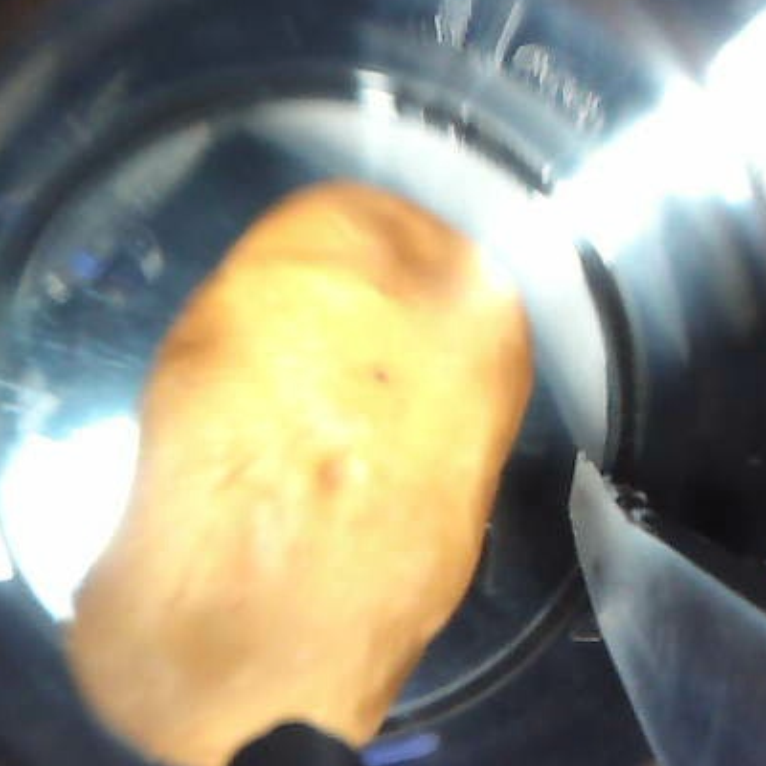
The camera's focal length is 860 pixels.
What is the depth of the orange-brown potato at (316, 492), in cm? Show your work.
True size ≈ 4.9 cm
Edges: (141, 436), (482, 545)
Size in pixels = √((482 - 141)² + (545 - 436)²) = 358 px
Distance from the camera = focal length · true size / size in pixels = 860 · 4.9 / 358 = 11.8 cm
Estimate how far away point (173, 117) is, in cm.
17.7
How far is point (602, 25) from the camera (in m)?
0.15
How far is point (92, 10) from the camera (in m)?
0.16
